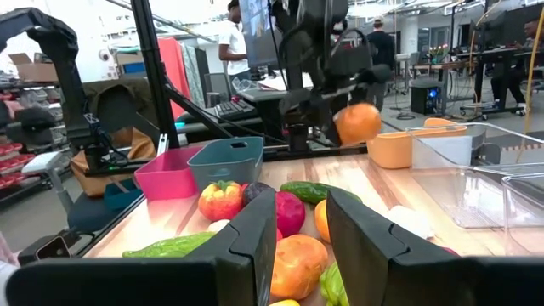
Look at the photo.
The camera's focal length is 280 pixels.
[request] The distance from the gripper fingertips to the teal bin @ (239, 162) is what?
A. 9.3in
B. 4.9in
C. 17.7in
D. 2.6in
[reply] C. 17.7in
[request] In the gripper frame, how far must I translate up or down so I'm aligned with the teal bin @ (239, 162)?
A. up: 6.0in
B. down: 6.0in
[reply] B. down: 6.0in
